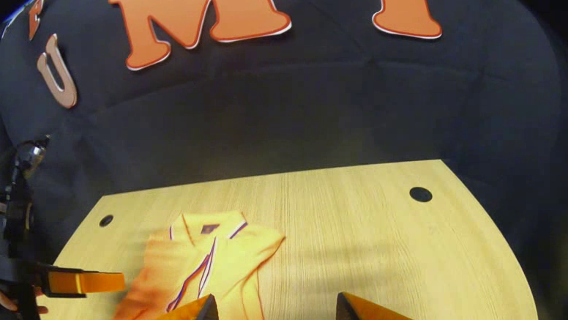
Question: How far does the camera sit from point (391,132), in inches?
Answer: 20.6

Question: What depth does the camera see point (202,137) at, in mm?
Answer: 540

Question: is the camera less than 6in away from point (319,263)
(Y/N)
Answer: N

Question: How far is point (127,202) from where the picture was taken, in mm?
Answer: 606

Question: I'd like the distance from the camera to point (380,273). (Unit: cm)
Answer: 29.9

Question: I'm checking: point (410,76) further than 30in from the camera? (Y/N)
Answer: N

